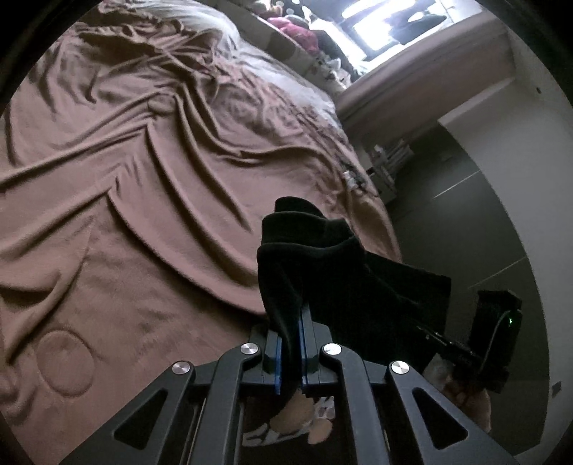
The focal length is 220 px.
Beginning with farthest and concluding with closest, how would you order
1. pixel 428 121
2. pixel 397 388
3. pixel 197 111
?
pixel 428 121 → pixel 197 111 → pixel 397 388

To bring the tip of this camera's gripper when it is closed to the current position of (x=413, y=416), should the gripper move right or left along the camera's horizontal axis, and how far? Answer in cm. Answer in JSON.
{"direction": "right", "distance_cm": 3.5}

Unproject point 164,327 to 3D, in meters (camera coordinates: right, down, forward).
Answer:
(-0.104, 0.067, 0.159)

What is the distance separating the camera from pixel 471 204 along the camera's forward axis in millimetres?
1150

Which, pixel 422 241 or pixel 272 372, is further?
pixel 422 241

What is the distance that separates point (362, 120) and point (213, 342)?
5.082 feet

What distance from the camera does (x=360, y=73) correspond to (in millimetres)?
1267

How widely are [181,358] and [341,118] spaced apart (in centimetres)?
149.0

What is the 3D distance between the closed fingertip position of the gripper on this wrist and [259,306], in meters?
0.112

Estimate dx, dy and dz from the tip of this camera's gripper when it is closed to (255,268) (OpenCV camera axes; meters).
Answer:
(-0.037, -0.012, 0.127)

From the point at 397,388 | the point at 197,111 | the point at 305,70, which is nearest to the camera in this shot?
the point at 397,388

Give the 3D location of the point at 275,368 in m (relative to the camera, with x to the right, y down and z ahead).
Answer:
(-0.004, 0.043, 0.072)

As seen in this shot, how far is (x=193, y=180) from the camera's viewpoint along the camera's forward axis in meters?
0.253

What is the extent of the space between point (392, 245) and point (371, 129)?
112.8cm

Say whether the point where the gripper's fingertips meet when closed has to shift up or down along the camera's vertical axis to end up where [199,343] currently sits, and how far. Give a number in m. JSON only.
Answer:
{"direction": "down", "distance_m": 0.050}

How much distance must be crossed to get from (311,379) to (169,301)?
156 millimetres

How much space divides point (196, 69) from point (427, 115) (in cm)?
176.3

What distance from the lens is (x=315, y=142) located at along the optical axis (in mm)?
540

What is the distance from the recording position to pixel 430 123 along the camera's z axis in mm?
1349

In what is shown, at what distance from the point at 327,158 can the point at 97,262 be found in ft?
1.717

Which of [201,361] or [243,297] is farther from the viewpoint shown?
[243,297]

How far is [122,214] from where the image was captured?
0.545ft

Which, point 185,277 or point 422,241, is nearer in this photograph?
point 185,277

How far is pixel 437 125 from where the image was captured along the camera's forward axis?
1.362 m

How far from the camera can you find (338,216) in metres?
0.483

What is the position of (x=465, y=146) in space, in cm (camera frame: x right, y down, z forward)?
(142.2, -82.4, 119.6)

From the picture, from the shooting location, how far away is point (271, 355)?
0.249 ft
